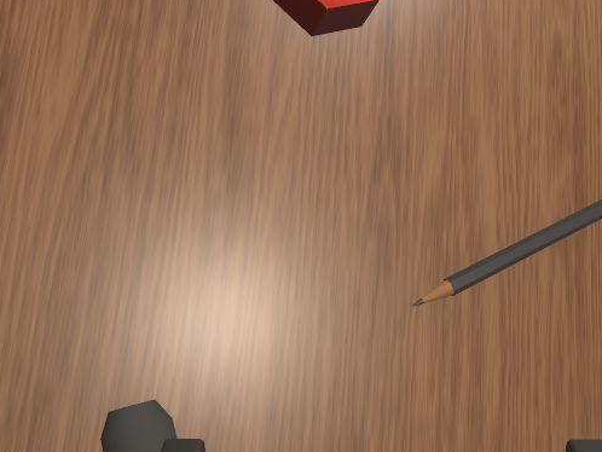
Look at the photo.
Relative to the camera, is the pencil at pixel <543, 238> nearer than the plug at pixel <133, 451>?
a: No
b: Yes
a
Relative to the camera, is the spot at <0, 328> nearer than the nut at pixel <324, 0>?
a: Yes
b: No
a
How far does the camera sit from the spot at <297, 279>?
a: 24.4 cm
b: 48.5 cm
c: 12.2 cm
a
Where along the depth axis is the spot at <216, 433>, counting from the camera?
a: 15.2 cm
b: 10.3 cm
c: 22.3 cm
c
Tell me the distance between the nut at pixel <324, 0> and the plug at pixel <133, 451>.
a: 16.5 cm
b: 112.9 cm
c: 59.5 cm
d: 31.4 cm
a
